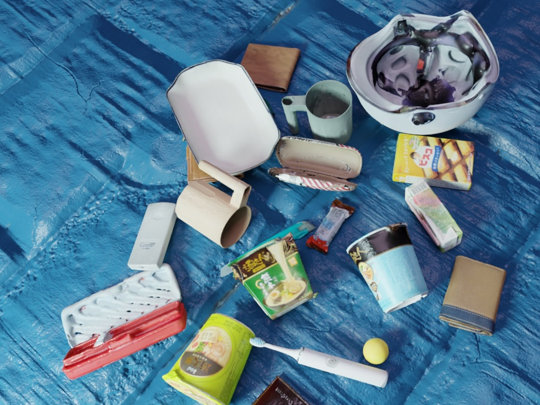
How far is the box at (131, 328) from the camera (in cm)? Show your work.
Edges: (62, 362), (184, 307)
Physical span parallel to the image plane ≈ 22.0 cm
Span in the image = √((184 - 62)² + (362 - 307)²) = 134 px
Focal length ≈ 570 px
Distance = focal length × physical span / span in the image = 570 × 22.0 / 134 = 93.6 cm
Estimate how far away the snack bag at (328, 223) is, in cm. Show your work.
Edges: (345, 203), (315, 249)
Physical span parallel to the image plane ≈ 9.5 cm
Span in the image = √((345 - 315)² + (249 - 203)²) = 55 px
Distance = focal length × physical span / span in the image = 570 × 9.5 / 55 = 98.5 cm
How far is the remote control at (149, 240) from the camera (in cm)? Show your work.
Edges: (165, 202), (142, 270)
Physical span parallel to the image plane ≈ 12.6 cm
Span in the image = √((165 - 142)² + (270 - 202)²) = 72 px
Distance = focal length × physical span / span in the image = 570 × 12.6 / 72 = 99.8 cm
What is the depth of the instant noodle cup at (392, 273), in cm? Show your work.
Edges: (374, 230), (406, 306)
Physical span parallel to the image plane ≈ 13.3 cm
Span in the image = √((406 - 374)² + (306 - 230)²) = 82 px
Distance = focal length × physical span / span in the image = 570 × 13.3 / 82 = 92.5 cm
